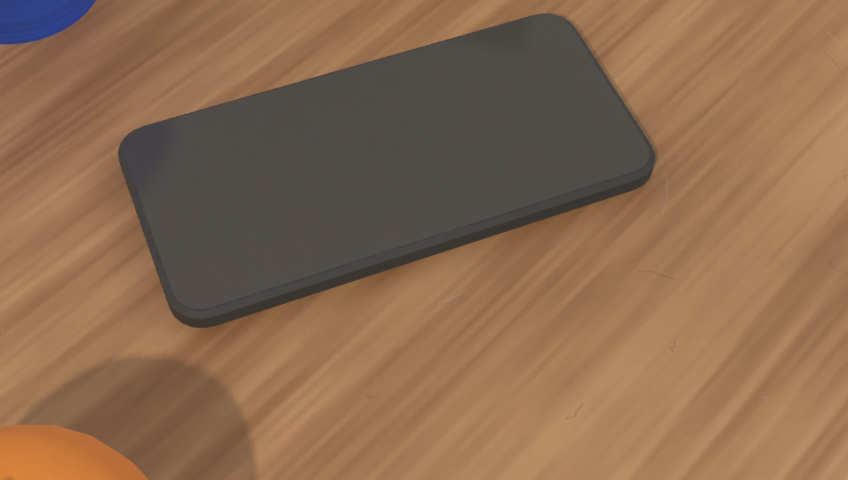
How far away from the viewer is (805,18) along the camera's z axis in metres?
0.438

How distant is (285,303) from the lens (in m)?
0.369

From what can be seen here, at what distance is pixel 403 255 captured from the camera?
1.219 ft

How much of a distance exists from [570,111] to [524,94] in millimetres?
15

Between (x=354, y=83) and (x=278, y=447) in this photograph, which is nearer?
(x=278, y=447)

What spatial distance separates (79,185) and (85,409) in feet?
0.250

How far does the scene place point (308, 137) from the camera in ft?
1.291

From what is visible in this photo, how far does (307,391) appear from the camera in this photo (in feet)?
1.158

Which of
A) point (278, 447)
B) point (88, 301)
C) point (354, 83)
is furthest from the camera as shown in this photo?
point (354, 83)

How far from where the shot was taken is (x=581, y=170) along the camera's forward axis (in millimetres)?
388

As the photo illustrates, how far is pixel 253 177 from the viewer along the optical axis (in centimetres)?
38.4

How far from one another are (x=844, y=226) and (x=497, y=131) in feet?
0.351

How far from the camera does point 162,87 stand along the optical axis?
1.360 ft

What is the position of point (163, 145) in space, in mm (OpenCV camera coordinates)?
(-78, -28, 391)

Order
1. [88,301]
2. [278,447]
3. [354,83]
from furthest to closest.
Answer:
[354,83] > [88,301] > [278,447]

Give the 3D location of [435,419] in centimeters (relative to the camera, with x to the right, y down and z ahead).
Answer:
(0.3, 4.8, 34.9)

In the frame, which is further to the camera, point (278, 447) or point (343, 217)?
point (343, 217)

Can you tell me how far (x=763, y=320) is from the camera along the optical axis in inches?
14.52

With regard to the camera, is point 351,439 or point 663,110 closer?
point 351,439

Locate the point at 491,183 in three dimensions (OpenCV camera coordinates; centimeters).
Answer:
(2.0, -1.7, 38.5)

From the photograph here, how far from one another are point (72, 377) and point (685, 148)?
19.5 centimetres

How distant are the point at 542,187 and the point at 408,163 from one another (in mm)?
40

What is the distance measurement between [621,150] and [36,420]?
0.185 metres
